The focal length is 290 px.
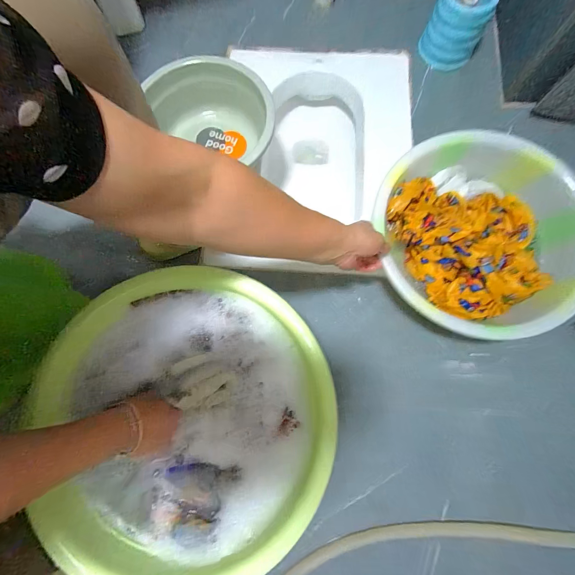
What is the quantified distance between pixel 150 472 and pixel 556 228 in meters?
0.769

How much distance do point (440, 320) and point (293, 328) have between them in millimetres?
240

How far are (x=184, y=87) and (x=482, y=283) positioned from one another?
2.367 feet

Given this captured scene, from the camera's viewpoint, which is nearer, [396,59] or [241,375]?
[241,375]

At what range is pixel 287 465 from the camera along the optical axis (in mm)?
390

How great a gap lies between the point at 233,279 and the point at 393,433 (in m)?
0.415

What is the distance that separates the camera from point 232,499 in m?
0.391

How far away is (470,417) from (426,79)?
768 mm

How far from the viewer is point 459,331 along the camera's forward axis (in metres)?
0.451

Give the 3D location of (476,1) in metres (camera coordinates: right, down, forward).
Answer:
(0.388, -0.589, 0.594)

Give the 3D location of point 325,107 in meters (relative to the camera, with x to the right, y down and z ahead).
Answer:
(0.109, -0.514, 0.828)

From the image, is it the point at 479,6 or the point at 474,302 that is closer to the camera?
the point at 474,302

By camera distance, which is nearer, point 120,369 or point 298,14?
point 120,369

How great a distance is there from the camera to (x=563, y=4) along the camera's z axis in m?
0.537

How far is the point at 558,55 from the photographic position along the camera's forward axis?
1.859 feet

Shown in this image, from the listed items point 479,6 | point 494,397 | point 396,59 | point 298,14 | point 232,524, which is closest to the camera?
point 232,524

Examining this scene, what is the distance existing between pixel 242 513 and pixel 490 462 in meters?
0.444

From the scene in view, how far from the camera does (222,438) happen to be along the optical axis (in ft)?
1.359

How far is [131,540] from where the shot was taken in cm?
37.7

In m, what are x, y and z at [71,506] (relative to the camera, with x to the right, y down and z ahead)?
(-0.285, 0.289, 0.381)

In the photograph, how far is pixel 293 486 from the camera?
1.243 ft

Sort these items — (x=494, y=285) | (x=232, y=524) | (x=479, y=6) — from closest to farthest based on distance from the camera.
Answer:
1. (x=232, y=524)
2. (x=494, y=285)
3. (x=479, y=6)

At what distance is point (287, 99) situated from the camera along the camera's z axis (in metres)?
0.766
